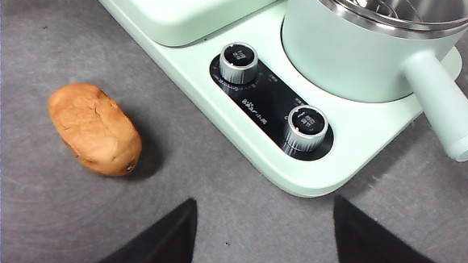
Q: If a scanner read the photo column by column starting from the right, which would it reach first: the steamer handle located at (x=465, y=135) or the potato located at (x=90, y=123)?
A: the steamer handle
Q: Suppose the image is cut down the middle and the two halves trade places. Would the steamer handle located at (x=465, y=135) then sit in the left-hand half?
A: yes
